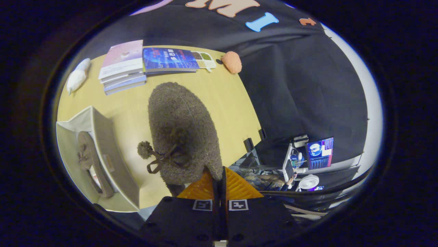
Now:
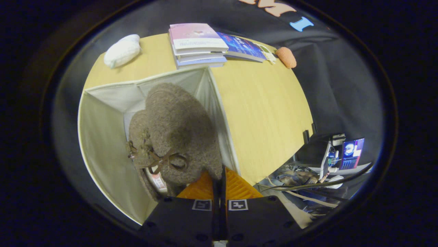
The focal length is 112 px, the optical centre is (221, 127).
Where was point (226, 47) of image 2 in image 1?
[141, 67]
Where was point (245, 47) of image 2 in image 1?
[173, 60]
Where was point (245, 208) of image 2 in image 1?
on the gripper
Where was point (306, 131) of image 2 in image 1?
[249, 139]
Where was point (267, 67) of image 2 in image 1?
[201, 76]
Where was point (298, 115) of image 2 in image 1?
[236, 123]
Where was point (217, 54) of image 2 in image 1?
[136, 74]
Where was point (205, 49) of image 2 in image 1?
[122, 73]
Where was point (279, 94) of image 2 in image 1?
[208, 104]
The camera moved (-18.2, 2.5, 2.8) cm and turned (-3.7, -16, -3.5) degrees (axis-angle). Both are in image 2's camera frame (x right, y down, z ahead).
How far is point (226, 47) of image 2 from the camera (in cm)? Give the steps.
Match in image 1: (141, 67)
Lens distortion: too large to triangulate
Depth by eye ≈ 25.1 cm
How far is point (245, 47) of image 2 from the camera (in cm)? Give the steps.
Match in image 1: (173, 60)
Lens distortion: too large to triangulate
Depth by eye ≈ 34.4 cm
